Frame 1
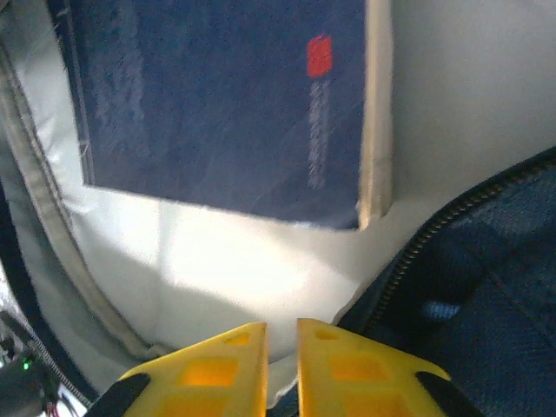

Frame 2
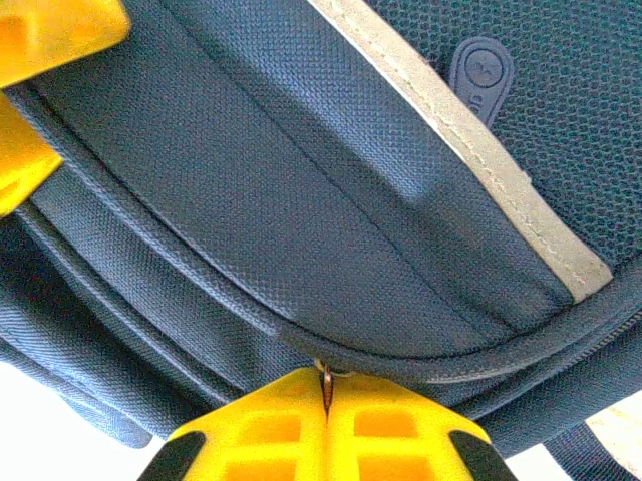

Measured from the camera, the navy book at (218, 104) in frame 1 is nine centimetres away.
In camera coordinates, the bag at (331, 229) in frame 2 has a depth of eight centimetres.
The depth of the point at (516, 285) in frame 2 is eight centimetres.
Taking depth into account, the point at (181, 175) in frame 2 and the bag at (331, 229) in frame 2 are three centimetres apart.
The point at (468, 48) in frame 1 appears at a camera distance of seven centimetres.
